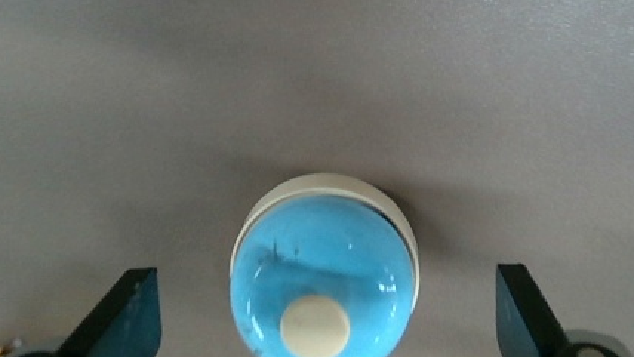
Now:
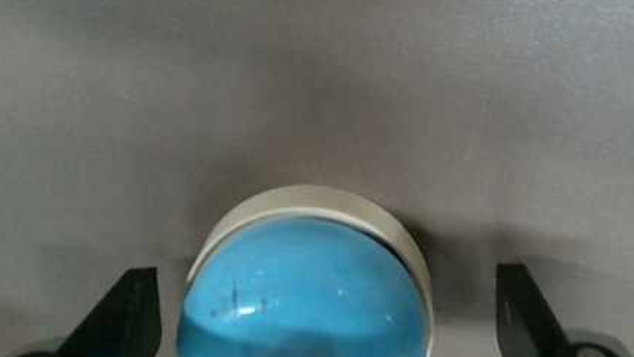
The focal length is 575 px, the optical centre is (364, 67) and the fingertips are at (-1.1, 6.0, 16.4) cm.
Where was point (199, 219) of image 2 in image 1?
[235, 187]
